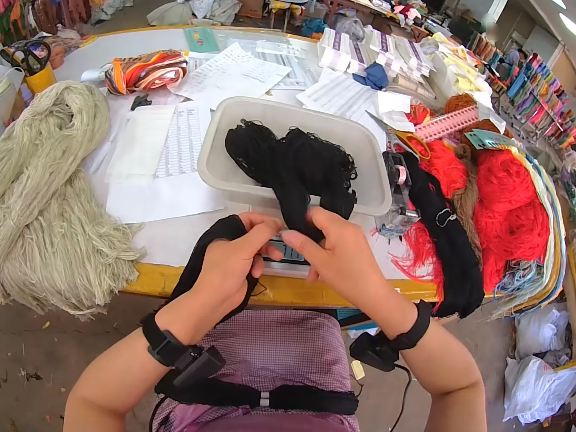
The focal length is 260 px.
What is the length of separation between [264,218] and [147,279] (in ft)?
0.63

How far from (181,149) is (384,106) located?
53.5 cm

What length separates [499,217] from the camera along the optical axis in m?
0.44

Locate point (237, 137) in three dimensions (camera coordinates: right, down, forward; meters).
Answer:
(-0.082, -0.131, 0.421)

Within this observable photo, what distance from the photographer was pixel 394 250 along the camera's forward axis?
1.504 feet

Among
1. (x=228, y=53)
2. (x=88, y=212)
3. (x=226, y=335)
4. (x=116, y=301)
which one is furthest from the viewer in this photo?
(x=116, y=301)

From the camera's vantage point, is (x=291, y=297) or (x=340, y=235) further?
(x=291, y=297)

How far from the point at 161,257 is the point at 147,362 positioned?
169 mm

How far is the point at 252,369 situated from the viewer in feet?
1.65

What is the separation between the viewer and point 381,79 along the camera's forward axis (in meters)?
0.74

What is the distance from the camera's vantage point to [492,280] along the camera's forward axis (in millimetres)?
463

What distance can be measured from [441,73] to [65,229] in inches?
44.37

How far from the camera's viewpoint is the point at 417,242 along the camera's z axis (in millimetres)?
479

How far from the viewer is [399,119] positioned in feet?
2.24

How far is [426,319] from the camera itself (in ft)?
0.85

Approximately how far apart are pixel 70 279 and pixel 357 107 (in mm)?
741

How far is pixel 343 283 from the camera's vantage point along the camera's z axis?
0.879 ft

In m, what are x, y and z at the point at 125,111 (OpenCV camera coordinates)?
(-0.358, -0.243, 0.477)

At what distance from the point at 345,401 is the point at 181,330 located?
0.38 metres

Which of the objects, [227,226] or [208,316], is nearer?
[208,316]

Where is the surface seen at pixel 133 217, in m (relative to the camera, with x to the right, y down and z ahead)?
(-0.246, 0.000, 0.371)

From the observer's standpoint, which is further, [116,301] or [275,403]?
[116,301]

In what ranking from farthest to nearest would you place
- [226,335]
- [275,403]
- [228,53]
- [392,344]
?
[228,53], [226,335], [275,403], [392,344]
